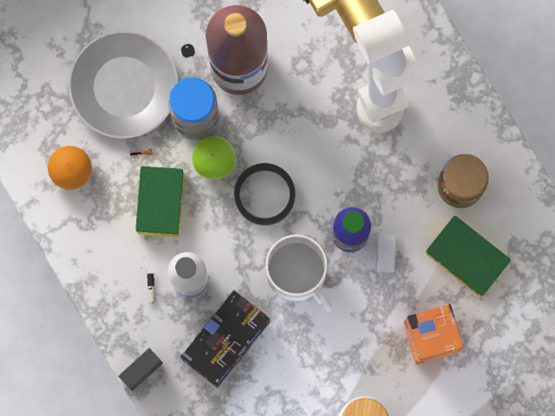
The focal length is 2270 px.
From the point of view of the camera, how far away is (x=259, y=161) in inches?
135.94

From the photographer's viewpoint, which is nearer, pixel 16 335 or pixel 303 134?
pixel 303 134

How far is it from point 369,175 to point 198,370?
1.320 ft

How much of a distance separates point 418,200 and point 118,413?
105.6cm

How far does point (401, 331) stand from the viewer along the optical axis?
11.215ft

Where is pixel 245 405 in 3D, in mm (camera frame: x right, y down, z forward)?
(-47, 296, 3404)

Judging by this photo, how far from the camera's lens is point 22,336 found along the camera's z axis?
4.296 metres

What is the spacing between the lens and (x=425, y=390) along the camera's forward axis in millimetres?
3407

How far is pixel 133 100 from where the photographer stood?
346.2cm

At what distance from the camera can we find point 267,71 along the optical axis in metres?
3.470

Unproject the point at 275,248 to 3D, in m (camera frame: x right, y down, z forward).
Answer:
(-0.003, 0.060, 3.381)

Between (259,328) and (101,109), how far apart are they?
16.63 inches

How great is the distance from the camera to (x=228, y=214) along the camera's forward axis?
11.293 feet

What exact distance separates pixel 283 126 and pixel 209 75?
0.137m

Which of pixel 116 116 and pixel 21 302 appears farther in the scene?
pixel 21 302

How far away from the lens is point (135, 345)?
3416 mm

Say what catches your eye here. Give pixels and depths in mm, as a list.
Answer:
- sponge [159,201]: 3406 mm
- box [140,369]: 3351 mm
